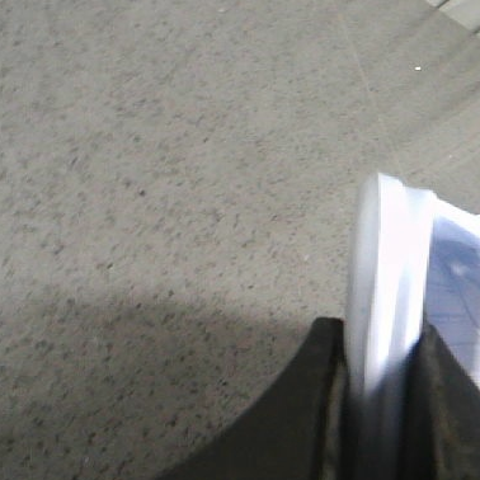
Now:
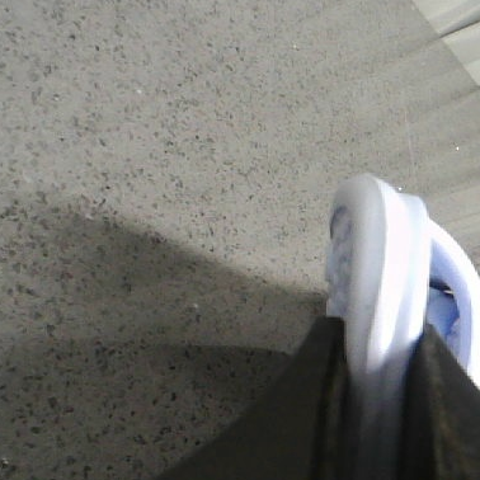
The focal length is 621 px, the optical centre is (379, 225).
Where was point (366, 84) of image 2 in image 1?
[306, 27]
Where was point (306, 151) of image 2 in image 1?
[254, 94]
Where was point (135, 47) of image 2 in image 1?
[73, 38]
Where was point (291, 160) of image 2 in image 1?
[240, 104]
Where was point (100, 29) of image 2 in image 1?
[40, 30]
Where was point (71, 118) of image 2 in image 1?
[33, 101]
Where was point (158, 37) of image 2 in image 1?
[91, 26]
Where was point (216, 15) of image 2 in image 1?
out of view
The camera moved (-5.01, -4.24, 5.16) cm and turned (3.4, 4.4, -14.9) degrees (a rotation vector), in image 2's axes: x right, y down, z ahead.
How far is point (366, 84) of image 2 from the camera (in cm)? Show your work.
In image 1: (306, 27)
Lens distortion: small
With the camera's turn undone = (306, 27) rotated by (-3.4, -4.4, 14.9) degrees = (308, 47)
Parallax in x = 308 - 366 = -58 px
Pixels from centre = 308 - 379 = -71 px
Depth = (focal length × move right - pixels from centre × move ahead) / parallax = (621 × (-5.01) - (-71) × 5.16) / (-58) = (-3111.21 - (-366.36)) / (-58) = -2744.85 / (-58) = 47.3 cm
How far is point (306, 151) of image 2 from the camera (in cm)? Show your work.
In image 1: (254, 94)
Lens distortion: small
With the camera's turn undone = (254, 94) rotated by (-3.4, -4.4, 14.9) degrees = (240, 96)
Parallax in x = 240 - 306 = -66 px
Pixels from centre = 240 - 379 = -139 px
Depth = (focal length × move right - pixels from centre × move ahead) / parallax = (621 × (-5.01) - (-139) × 5.16) / (-66) = (-3111.21 - (-717.24)) / (-66) = -2393.97 / (-66) = 36.3 cm
